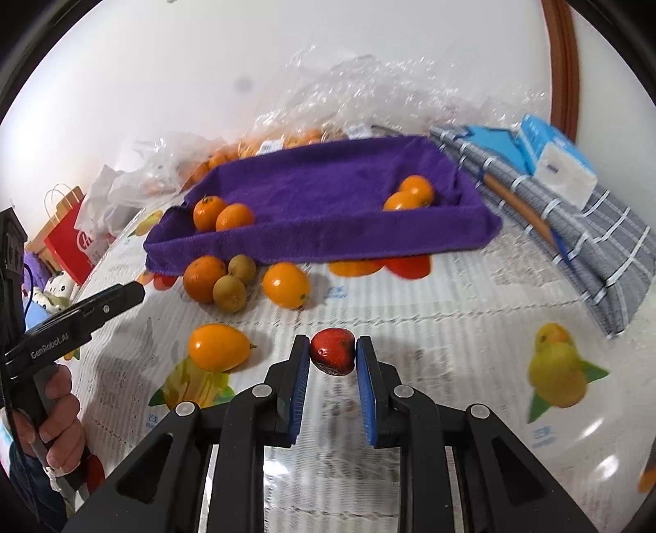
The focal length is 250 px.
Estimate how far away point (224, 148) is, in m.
0.443
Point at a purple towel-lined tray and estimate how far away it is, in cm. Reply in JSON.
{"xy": [328, 242], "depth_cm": 19.4}
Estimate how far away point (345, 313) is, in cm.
17.2
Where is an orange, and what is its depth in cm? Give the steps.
Position in the image: (285, 284)
Edges: (267, 269), (305, 302)
Span in the image = √((305 − 267)² + (302 − 269)²) = 50 px
Physical span ≈ 3.5 cm
Distance from the camera = focal length × physical span / span in the image = 250 × 3.5 / 50 = 17.5 cm
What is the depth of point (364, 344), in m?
0.110
